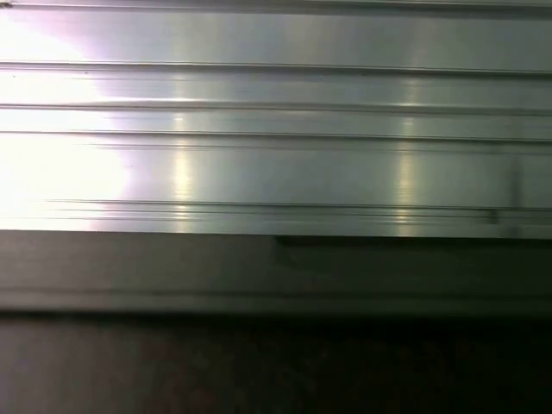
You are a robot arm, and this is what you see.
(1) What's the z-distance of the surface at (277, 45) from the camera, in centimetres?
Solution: about 19.8 cm
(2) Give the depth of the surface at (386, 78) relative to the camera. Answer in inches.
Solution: about 7.9 in
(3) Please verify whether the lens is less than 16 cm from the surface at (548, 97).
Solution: nope
